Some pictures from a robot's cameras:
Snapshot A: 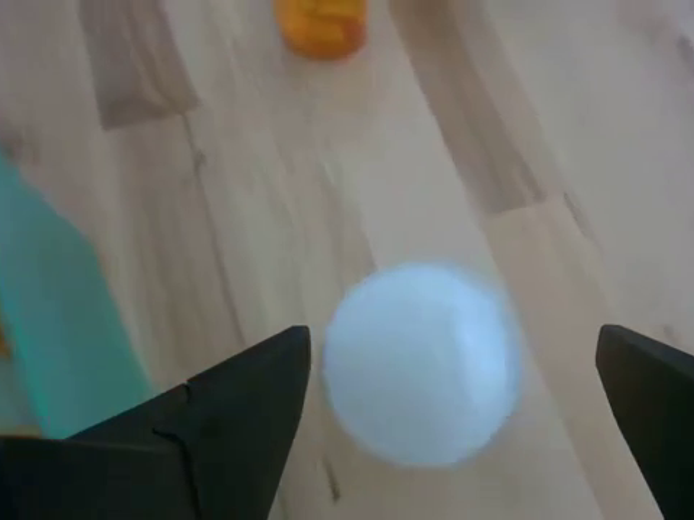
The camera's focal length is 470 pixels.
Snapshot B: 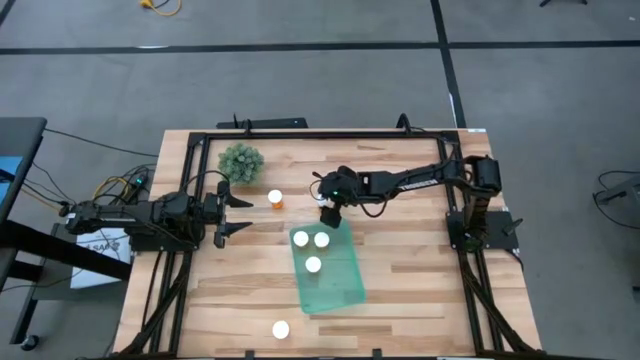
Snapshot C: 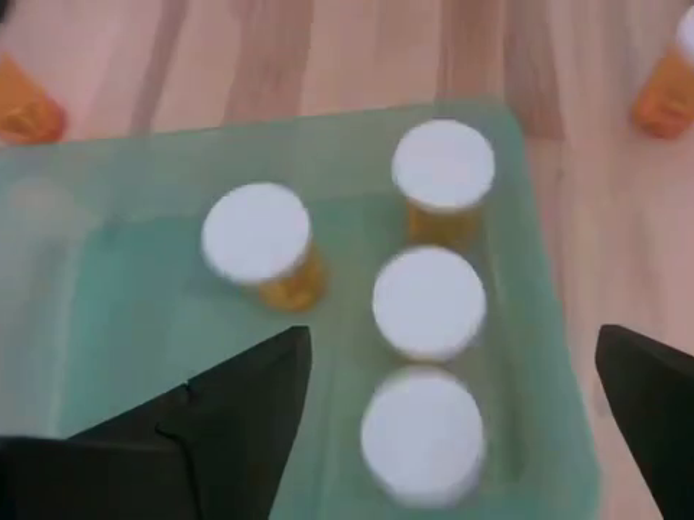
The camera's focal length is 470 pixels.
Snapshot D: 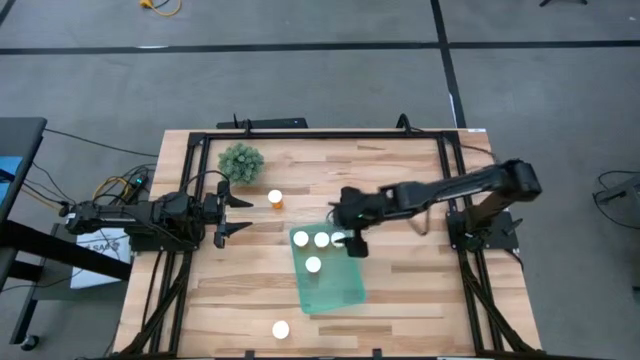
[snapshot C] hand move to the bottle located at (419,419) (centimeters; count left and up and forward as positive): 0.8, -5.4, 4.0
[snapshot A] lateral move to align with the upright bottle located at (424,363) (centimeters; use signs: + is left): 0.8
